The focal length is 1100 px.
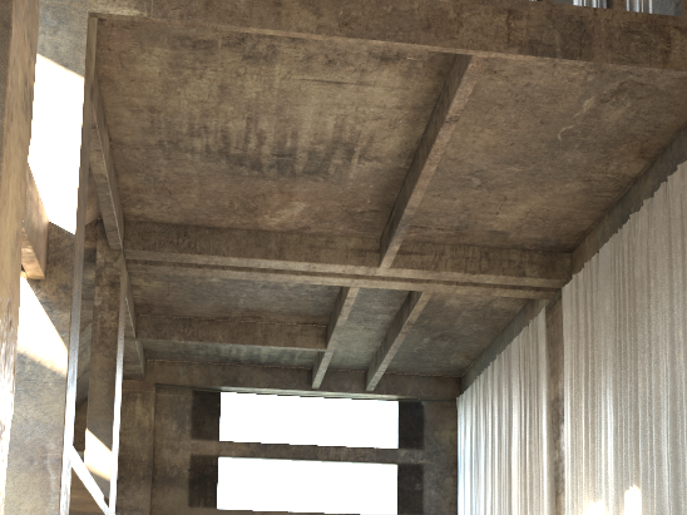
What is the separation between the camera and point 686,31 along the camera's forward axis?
550 inches

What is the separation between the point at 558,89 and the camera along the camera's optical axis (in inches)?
607

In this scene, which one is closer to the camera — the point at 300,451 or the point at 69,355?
the point at 69,355

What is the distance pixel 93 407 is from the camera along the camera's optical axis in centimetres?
1875

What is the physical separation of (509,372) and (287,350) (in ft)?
20.1

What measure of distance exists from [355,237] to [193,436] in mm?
10091

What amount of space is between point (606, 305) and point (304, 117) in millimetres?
5872

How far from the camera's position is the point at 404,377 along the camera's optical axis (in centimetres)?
2916

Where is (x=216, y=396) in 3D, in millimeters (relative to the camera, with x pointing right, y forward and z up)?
(-3322, 28697, -3578)

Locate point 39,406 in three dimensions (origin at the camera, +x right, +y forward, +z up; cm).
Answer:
(-314, 1142, -153)

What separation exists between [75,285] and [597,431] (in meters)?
9.54

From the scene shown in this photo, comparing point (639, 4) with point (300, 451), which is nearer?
point (639, 4)

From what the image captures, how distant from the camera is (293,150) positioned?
1732 cm

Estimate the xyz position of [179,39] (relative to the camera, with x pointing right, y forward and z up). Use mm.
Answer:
(-2014, 14591, 2622)

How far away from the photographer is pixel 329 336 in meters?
24.8

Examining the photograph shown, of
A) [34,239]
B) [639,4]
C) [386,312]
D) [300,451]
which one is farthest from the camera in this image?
[300,451]

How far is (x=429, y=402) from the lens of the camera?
2935 cm

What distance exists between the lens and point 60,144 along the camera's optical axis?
490 inches

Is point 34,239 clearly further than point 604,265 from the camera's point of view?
No

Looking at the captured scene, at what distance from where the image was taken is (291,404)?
189ft

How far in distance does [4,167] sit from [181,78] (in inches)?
419

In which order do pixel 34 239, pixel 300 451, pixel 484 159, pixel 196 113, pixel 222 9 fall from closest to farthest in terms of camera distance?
pixel 34 239 < pixel 222 9 < pixel 196 113 < pixel 484 159 < pixel 300 451

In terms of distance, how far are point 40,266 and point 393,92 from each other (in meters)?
5.98
